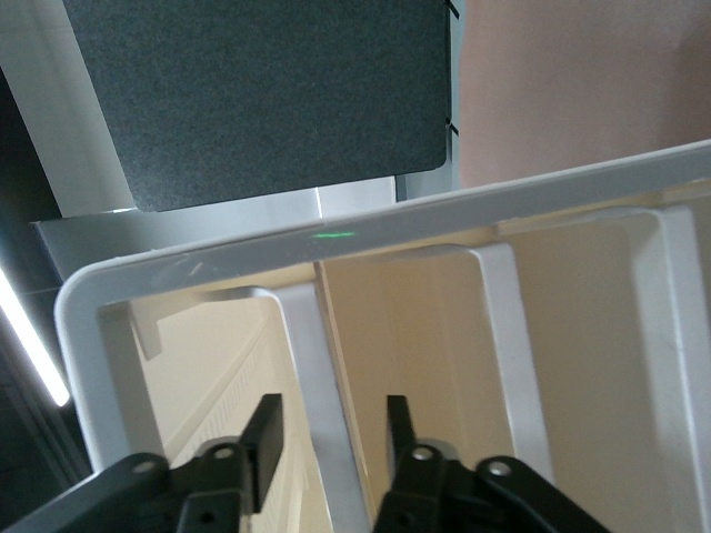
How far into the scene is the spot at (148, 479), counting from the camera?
104 mm
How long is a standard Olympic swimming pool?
A standard Olympic swimming pool is 50 metres long.
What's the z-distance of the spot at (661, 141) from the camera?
263 mm
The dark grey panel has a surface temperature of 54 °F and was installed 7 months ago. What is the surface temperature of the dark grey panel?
The dark grey panel's surface temperature is 54 °F.
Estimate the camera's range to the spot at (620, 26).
280 mm
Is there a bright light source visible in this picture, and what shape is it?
Yes, a long, thin, glowing white tube-like light is visible at the left edge.
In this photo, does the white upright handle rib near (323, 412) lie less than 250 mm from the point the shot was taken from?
Yes
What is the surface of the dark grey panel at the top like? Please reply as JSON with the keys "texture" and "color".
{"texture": "finely speckled, felt-like", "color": "dark grey"}
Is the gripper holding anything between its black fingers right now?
No, the gripper's fingers are open with nothing held between them.
